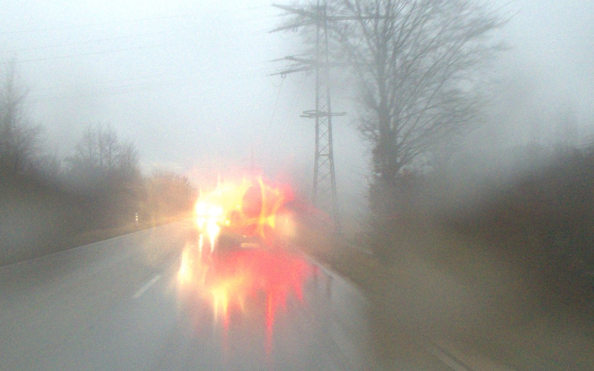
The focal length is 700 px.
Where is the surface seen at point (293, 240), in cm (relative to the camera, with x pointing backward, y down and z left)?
(-1758, 132, 9)

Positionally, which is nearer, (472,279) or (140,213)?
(472,279)

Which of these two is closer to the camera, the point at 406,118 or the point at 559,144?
the point at 559,144

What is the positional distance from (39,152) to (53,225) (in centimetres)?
543

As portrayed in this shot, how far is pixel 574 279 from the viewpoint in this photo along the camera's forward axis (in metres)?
10.5

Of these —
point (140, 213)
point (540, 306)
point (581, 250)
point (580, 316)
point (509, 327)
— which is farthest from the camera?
point (140, 213)

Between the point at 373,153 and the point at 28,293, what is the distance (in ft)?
53.3

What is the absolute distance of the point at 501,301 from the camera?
1261cm

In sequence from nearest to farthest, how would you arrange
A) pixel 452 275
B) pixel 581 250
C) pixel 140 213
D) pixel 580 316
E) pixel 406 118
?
pixel 580 316 → pixel 581 250 → pixel 452 275 → pixel 406 118 → pixel 140 213

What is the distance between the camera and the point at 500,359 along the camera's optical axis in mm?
7421

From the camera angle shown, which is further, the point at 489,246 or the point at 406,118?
the point at 406,118

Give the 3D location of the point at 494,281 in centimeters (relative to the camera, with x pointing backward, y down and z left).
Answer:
(-1350, 173, -373)

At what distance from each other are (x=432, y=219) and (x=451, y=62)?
8.18 m

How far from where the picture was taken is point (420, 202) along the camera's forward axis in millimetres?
19325

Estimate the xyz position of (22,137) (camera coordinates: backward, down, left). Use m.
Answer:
(-31.13, -2.04, 12.35)

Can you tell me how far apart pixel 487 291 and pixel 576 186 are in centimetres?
332

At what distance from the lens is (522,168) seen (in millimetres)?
13336

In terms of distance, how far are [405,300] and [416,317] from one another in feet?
4.93

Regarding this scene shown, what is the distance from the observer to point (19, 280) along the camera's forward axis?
13.7 metres

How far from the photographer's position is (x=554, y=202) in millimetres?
11652

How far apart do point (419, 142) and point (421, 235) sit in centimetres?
656

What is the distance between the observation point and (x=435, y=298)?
1178cm

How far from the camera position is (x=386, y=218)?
73.5ft
